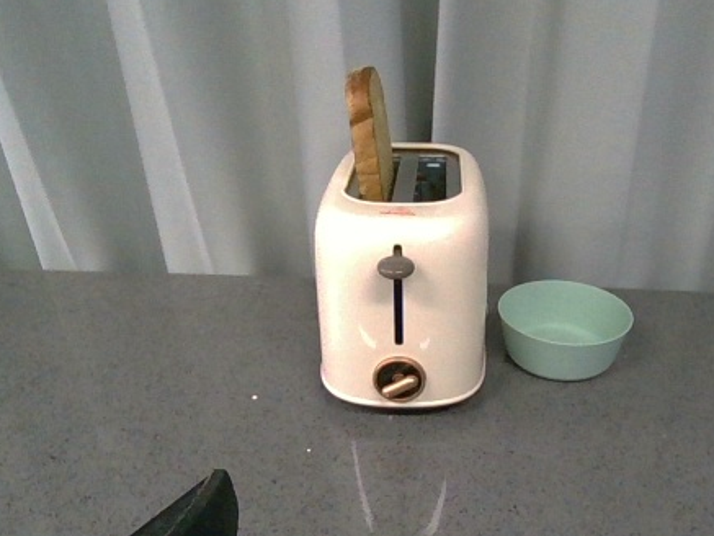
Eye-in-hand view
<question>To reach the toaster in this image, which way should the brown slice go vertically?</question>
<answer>down</answer>
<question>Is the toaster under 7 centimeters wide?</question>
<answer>nope</answer>
